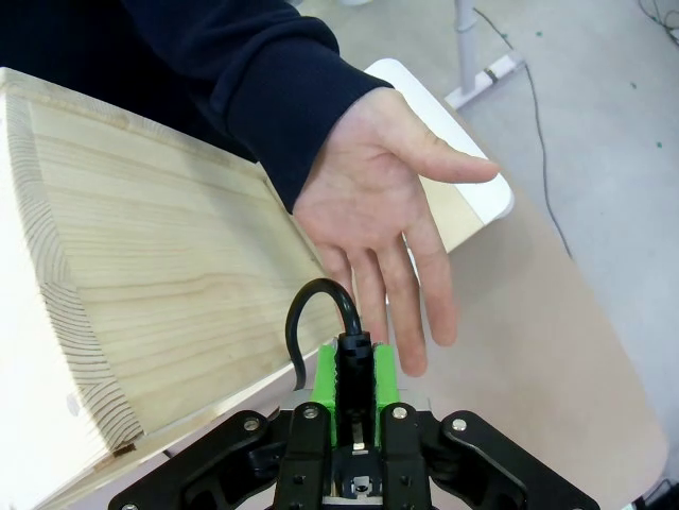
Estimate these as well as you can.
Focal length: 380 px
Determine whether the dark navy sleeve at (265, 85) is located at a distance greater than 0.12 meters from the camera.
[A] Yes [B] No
[A]
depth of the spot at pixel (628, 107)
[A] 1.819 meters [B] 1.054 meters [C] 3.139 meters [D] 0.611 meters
[B]
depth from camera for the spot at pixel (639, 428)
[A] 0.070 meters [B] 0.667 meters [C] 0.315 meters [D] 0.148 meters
[C]
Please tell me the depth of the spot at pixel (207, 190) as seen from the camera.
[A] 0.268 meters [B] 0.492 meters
[A]
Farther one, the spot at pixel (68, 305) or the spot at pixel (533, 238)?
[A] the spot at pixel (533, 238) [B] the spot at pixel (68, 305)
[A]
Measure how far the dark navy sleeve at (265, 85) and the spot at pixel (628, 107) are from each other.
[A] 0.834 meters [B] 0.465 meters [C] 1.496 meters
[C]
